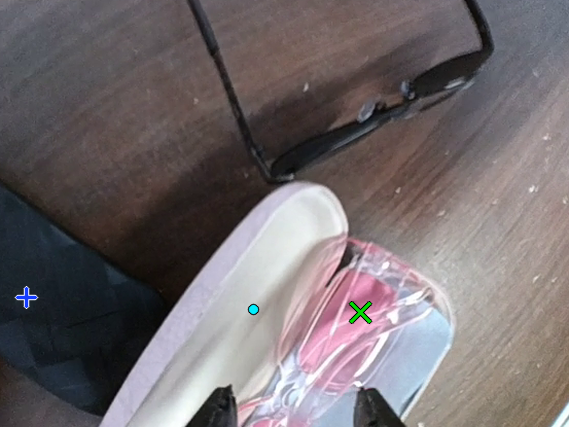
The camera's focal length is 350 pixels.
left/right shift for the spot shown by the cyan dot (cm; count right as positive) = -1.5
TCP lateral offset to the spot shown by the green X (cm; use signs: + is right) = +2.7
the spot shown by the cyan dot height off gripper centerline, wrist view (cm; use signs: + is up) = +0.8
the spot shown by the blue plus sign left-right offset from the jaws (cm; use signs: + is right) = -9.9
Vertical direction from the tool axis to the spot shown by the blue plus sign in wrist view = up
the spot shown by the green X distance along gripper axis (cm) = 4.9
